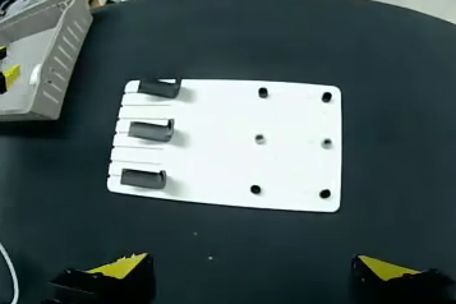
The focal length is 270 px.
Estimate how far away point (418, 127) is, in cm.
32.2
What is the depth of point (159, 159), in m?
0.328
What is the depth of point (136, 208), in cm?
32.5
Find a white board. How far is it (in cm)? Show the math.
Location: (238, 142)
Endpoints: (223, 204), (231, 81)
Size in pixels = sqrt((231 - 223)**2 + (204 - 81)**2) = 123 px
Physical size ~ 15.8 cm
Depth = focal length * physical size / size in pixels = 270 * 15.8 / 123 = 34.7 cm
